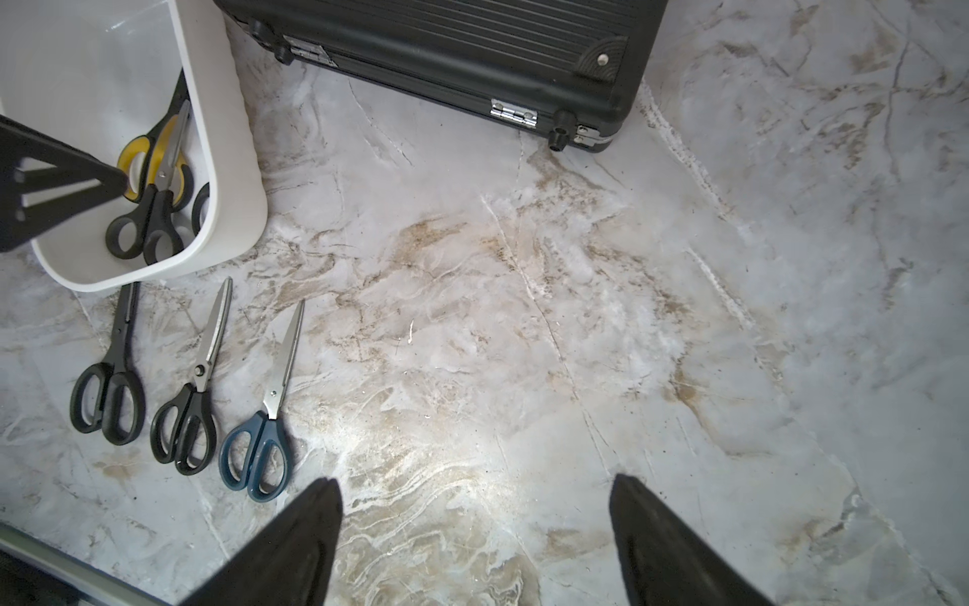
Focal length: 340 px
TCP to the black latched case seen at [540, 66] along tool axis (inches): 6.9
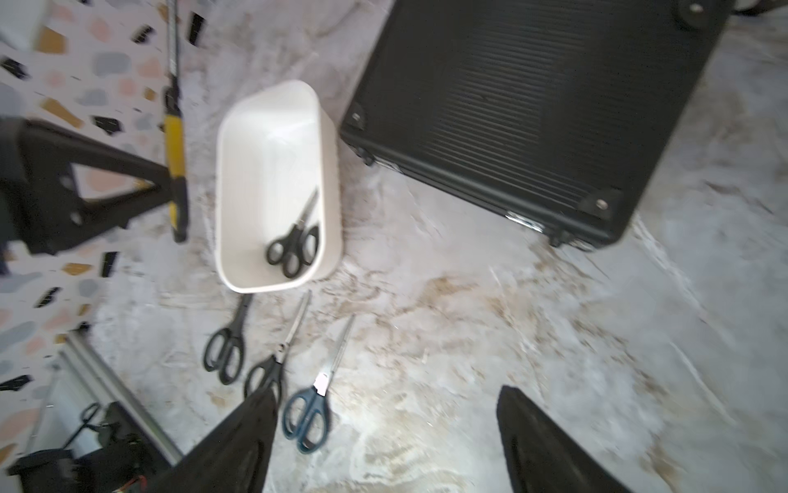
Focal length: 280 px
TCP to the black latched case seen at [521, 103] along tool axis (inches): 8.6
